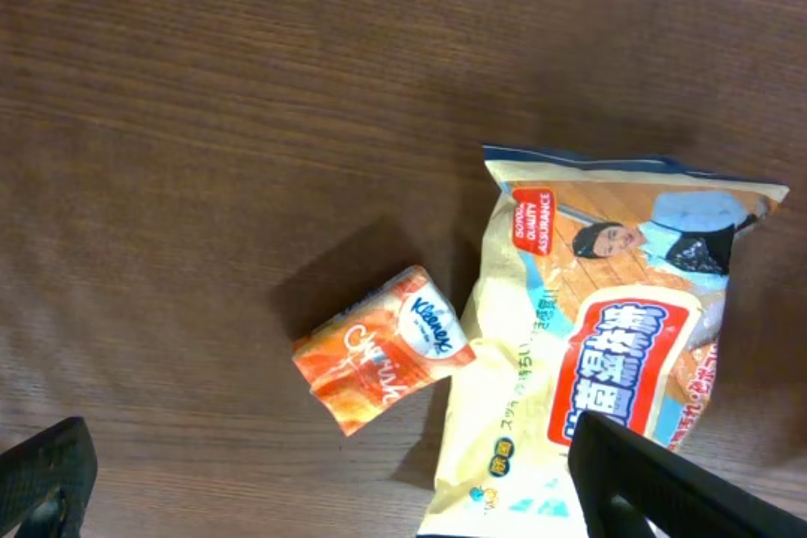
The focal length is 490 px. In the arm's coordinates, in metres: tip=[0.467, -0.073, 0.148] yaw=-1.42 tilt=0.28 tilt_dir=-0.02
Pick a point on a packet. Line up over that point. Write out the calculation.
Packet: pixel (592, 316)
Where the gripper would land: (319, 281)
Gap right in the image: about 0.125 m
Gap up in the image: about -0.009 m
Image right, in the arm's axes = (cos(yaw), sin(yaw)) = (cos(-1.42), sin(-1.42)) = (0.150, -0.989)
Image up, in the arm's axes = (-sin(yaw), cos(yaw)) = (0.989, 0.150)
Move = gap right * image right + gap up * image up = 0.125 * (0.150, -0.989) + (-0.009) * (0.989, 0.150) = (0.010, -0.125) m
Target = tip + move = (0.467, -0.073) + (0.010, -0.125) = (0.477, -0.198) m
Length of the move = sqrt(0.010^2 + (-0.125)^2) = 0.125 m
Lined up to begin with (within 0.02 m)? 0.125 >= 0.02, so no
